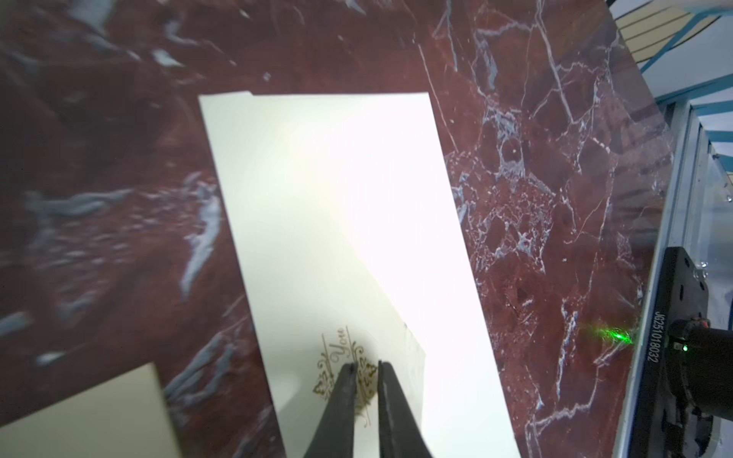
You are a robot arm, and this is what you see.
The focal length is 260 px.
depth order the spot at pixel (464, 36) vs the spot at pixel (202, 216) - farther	The spot at pixel (464, 36).
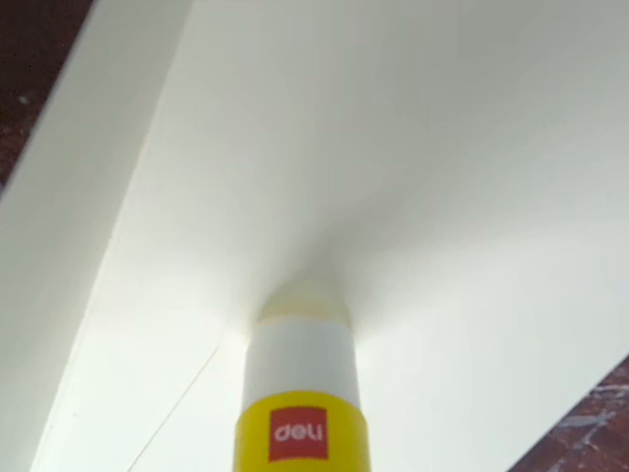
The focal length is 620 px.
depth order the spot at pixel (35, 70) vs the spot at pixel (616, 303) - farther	The spot at pixel (616, 303).
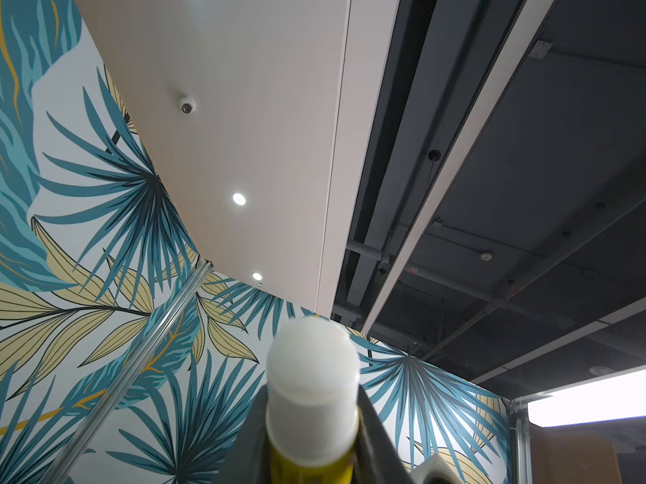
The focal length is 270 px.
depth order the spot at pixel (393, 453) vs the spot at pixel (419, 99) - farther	The spot at pixel (419, 99).
